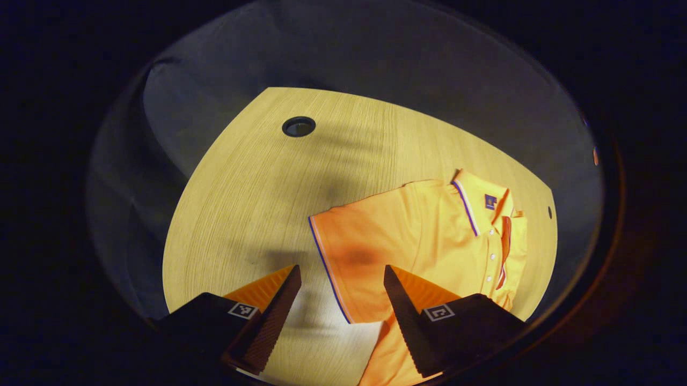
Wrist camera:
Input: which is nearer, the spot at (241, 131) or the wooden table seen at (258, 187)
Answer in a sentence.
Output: For the spot at (241, 131) versus the wooden table seen at (258, 187), closer to the camera is the wooden table seen at (258, 187).
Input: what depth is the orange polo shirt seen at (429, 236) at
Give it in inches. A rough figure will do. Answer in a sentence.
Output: The depth of the orange polo shirt seen at (429, 236) is 8 inches.
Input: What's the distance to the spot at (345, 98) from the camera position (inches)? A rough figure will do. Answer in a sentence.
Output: The distance between the lens and the spot at (345, 98) is 12 inches.
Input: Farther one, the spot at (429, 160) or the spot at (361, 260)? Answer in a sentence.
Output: Seen from the camera, of the spot at (429, 160) and the spot at (361, 260) the further one is the spot at (429, 160).
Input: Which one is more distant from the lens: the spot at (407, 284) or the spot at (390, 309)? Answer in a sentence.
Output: Of the spot at (407, 284) and the spot at (390, 309), the one with the larger depth is the spot at (390, 309).
